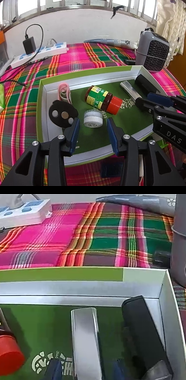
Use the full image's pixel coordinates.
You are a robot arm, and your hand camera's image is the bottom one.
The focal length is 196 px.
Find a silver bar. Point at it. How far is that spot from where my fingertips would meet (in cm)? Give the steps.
Where the fingertips would meet: at (87, 368), depth: about 12.9 cm
Silver bar: at (87, 353), depth: about 13.7 cm
Forward = object depth - fingertip depth = 13.7 - 12.9 = 0.8 cm
Right of the fingertips: about 0.0 cm
Down from the fingertips: about -0.9 cm
Distance = sqrt(forward^2 + right^2 + down^2) = sqrt(0.8^2 + 0.0^2 + (-0.9)^2) = 1.2 cm
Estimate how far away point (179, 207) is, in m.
0.13
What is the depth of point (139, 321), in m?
0.13
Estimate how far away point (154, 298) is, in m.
0.17
